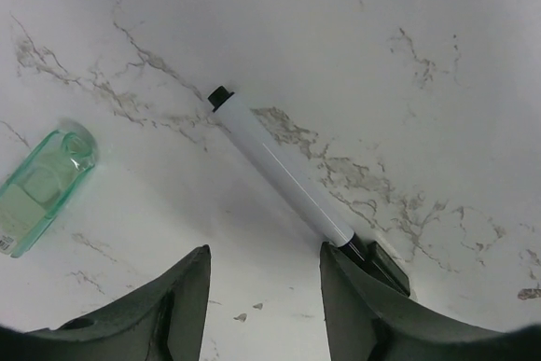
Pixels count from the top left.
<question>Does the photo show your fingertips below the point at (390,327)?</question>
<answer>No</answer>
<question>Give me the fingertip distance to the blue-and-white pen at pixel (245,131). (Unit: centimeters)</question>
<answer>5.0 cm</answer>
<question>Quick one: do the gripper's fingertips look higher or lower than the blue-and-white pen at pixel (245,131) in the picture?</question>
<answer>Lower</answer>
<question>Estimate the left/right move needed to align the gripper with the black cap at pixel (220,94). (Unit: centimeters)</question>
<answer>Left by 1.5 cm</answer>
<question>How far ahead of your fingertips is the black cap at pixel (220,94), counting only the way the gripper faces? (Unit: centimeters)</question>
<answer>3.1 cm</answer>
